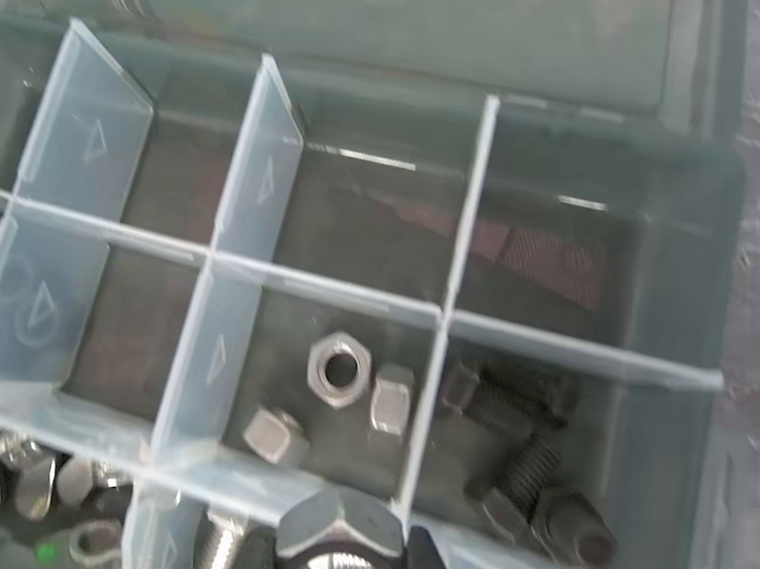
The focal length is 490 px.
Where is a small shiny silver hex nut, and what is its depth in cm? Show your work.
Pixel: (340, 515)
Edges: (278, 523), (400, 522)
Size in pixels = sqrt((400 - 278)**2 + (523 - 522)**2) = 122 px
Actual size ~ 2.2 cm
Distance = focal length * actual size / size in pixels = 490 * 2.2 / 122 = 8.8 cm
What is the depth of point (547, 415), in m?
0.17
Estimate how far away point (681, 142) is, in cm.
14.9
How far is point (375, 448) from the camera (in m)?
0.19
